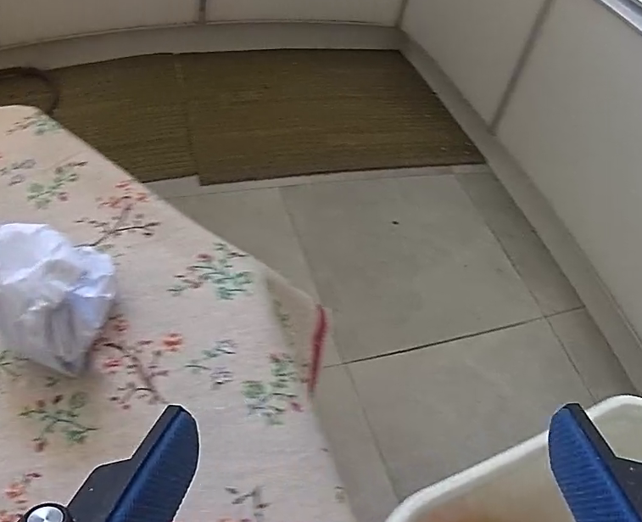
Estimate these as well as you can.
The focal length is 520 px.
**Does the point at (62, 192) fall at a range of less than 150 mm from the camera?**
Nope.

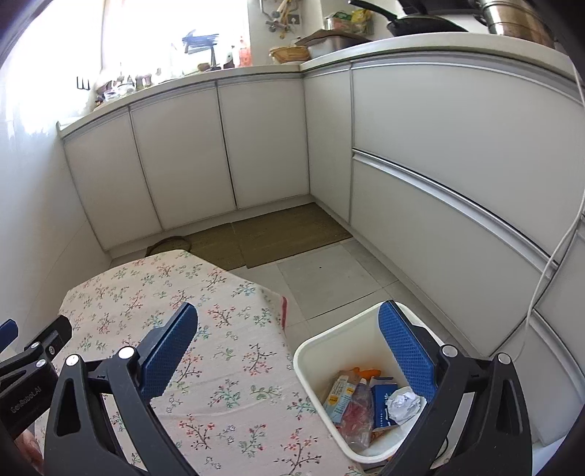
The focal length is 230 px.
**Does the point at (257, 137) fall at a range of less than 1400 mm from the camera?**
Yep.

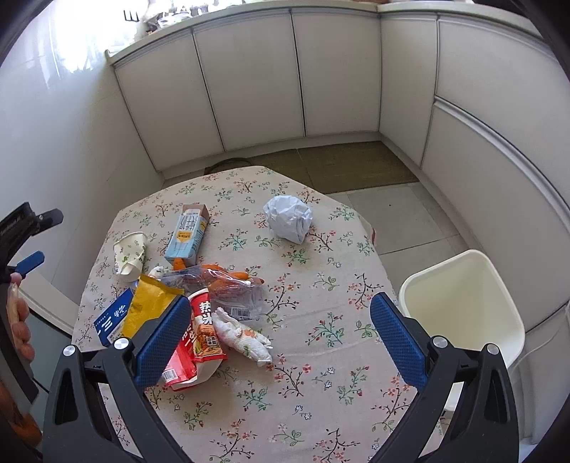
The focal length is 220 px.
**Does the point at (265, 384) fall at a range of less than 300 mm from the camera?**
Yep.

